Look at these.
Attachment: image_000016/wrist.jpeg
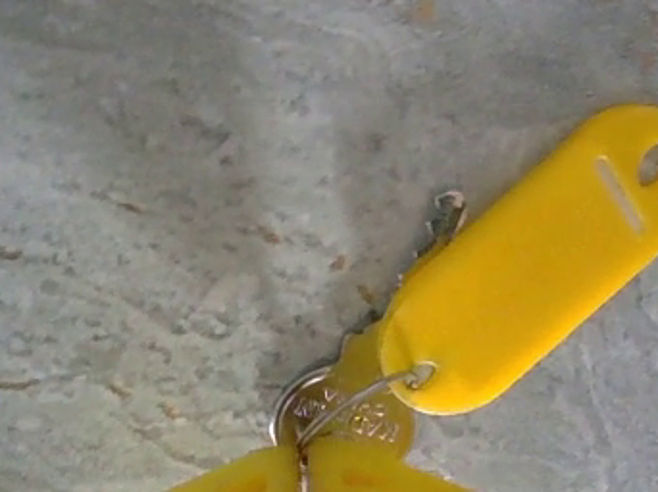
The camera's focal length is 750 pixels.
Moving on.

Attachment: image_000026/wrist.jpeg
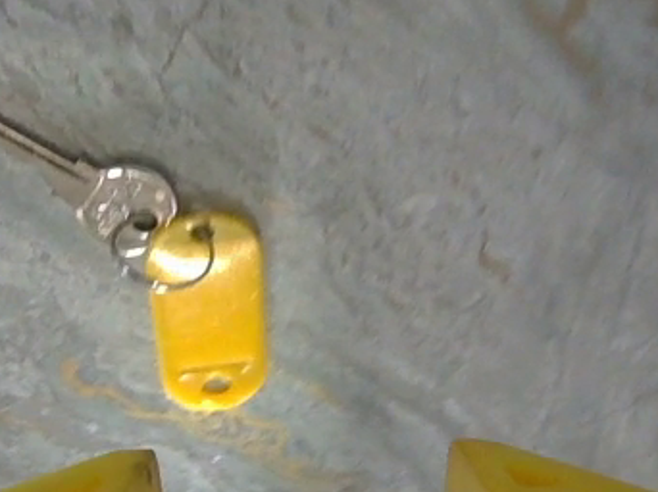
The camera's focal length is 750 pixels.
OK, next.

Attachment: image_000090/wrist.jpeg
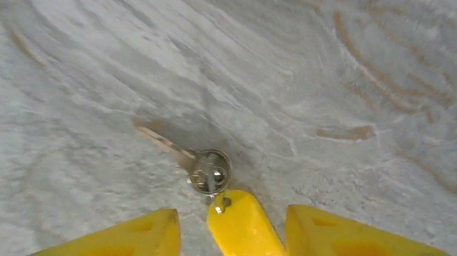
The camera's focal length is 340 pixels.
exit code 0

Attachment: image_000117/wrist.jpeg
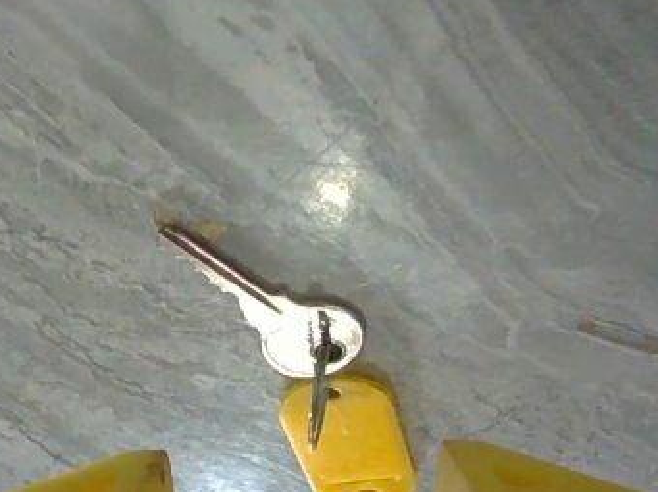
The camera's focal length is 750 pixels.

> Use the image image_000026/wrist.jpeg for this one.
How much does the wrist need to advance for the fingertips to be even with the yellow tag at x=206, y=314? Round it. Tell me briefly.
0.05 m in the pointing direction.
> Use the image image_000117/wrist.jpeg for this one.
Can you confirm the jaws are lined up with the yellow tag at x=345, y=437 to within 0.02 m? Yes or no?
no
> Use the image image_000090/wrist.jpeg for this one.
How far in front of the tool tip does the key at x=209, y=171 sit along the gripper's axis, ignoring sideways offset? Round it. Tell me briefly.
The key at x=209, y=171 is 0.04 m ahead.
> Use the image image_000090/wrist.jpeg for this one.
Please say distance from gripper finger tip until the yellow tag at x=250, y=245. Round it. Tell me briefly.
Around 0.05 m to the yellow tag at x=250, y=245.
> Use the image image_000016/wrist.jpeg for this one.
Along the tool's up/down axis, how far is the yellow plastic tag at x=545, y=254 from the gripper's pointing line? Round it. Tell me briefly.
Target offset 0.03 m up.
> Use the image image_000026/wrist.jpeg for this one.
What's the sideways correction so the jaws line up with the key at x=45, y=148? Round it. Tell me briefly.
Something like 0.04 m left.
